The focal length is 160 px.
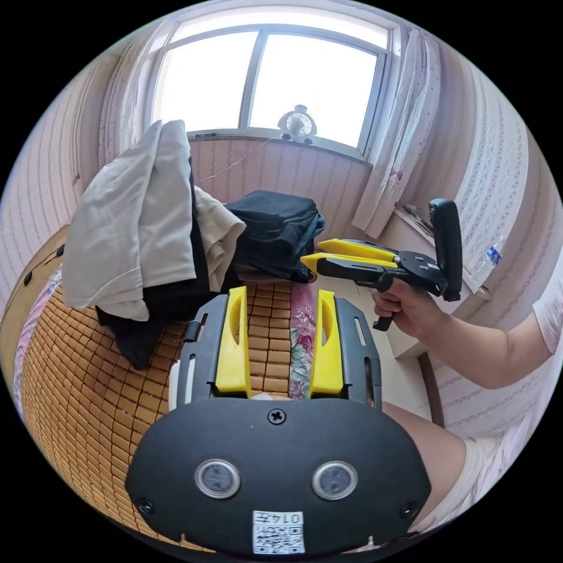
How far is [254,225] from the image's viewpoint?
339 millimetres

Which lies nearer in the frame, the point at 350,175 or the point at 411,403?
the point at 411,403

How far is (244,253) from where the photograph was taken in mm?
352

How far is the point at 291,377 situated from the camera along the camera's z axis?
208 mm

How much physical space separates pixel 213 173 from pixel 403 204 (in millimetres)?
1879

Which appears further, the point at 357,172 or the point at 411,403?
the point at 357,172

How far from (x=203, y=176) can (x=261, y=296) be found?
172.6 centimetres

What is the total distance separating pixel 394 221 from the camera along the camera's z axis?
1.239 meters

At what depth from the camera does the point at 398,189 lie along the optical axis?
3.439ft

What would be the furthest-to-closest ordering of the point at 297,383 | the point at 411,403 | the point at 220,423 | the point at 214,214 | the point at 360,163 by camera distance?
the point at 360,163 > the point at 411,403 > the point at 214,214 > the point at 297,383 > the point at 220,423

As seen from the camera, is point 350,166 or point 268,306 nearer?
point 268,306

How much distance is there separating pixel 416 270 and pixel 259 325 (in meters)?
0.236

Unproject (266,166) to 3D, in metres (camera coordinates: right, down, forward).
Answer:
(-0.166, -1.117, 1.271)

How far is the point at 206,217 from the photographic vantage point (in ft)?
0.887

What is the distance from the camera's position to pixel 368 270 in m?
0.158

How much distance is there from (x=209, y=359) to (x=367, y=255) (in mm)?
206

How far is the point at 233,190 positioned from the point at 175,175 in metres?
1.479

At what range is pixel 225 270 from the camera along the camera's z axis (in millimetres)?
328

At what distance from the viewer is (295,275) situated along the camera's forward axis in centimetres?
34.7

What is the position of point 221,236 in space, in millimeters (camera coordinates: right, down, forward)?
(-122, -99, 299)

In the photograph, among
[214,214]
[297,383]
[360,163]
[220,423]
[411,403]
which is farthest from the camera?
[360,163]

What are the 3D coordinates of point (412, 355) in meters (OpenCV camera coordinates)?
(1.104, 0.587, 1.086)

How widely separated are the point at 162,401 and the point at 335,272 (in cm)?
27.3
